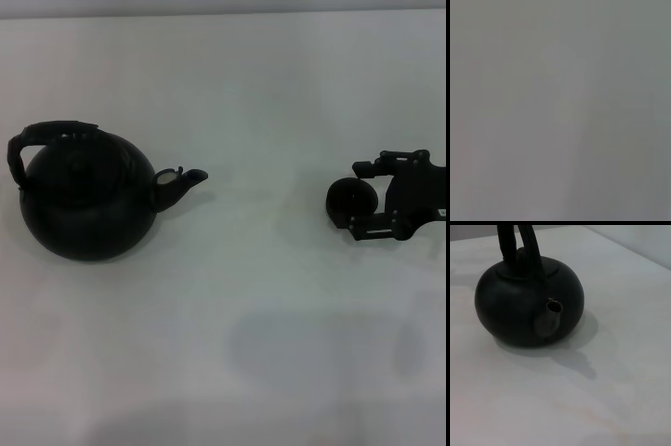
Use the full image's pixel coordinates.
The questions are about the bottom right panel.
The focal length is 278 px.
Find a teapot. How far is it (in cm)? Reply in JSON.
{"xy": [509, 307], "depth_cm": 30.0}
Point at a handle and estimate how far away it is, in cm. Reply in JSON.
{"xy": [527, 248], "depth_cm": 28.0}
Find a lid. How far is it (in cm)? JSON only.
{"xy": [527, 268], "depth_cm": 30.8}
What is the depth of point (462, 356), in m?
0.334
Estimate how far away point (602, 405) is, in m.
0.273
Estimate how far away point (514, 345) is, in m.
0.350
